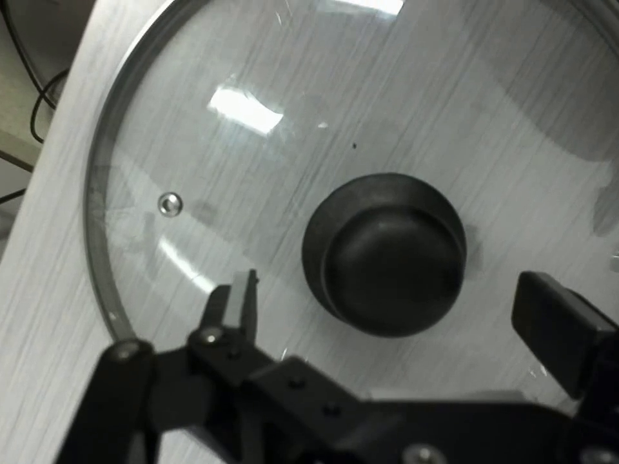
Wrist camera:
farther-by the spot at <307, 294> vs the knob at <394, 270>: 2.5 inches
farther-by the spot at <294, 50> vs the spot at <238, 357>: 3.3 inches
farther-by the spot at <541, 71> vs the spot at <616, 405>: 3.9 inches
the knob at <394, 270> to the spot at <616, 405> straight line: 2.8 inches
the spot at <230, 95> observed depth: 7.7 inches
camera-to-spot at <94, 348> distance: 8.7 inches
